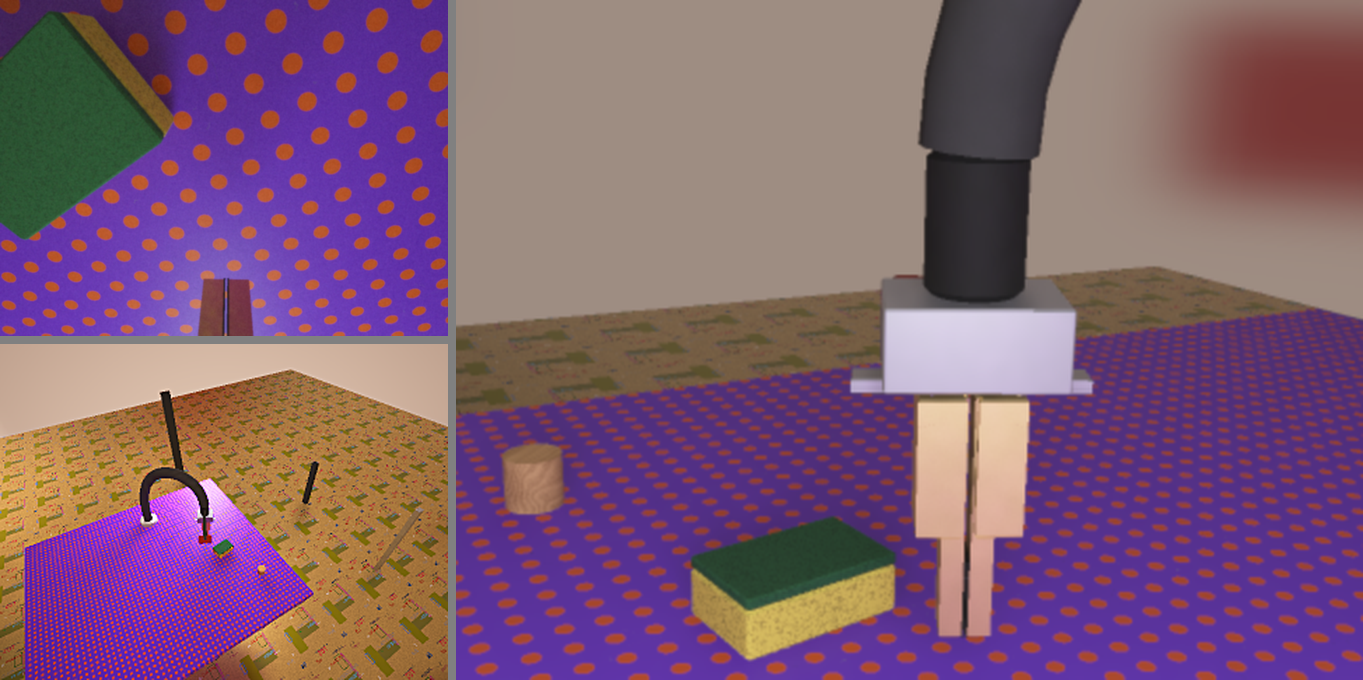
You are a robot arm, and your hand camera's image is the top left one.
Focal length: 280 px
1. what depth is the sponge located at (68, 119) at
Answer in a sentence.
In camera coordinates, the sponge located at (68, 119) has a depth of 4.2 inches.
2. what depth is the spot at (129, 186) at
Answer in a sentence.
In camera coordinates, the spot at (129, 186) has a depth of 6.2 inches.
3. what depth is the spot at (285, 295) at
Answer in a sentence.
In camera coordinates, the spot at (285, 295) has a depth of 7.6 inches.
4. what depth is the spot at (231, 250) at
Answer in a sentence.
In camera coordinates, the spot at (231, 250) has a depth of 6.9 inches.
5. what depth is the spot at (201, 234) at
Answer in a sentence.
In camera coordinates, the spot at (201, 234) has a depth of 6.7 inches.
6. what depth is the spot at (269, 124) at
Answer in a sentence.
In camera coordinates, the spot at (269, 124) has a depth of 5.6 inches.
